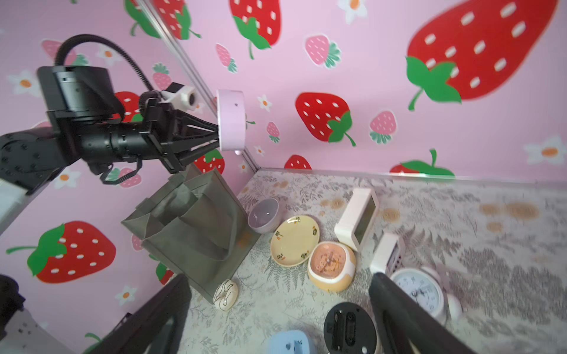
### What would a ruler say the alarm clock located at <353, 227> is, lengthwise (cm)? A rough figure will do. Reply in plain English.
I'd guess 14 cm.

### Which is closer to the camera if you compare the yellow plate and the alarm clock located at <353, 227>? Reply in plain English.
The alarm clock is nearer.

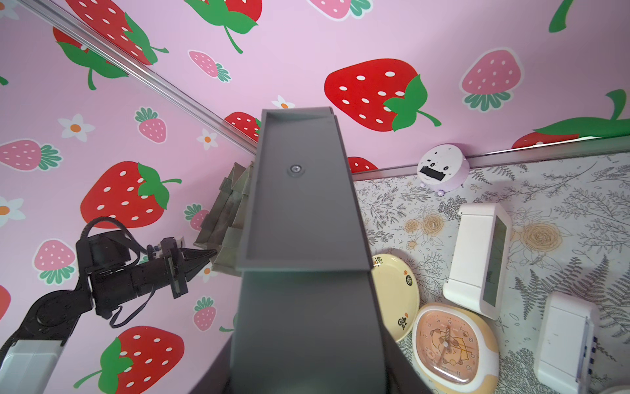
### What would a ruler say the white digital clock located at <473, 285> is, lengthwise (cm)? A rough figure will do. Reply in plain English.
I'd guess 13 cm.

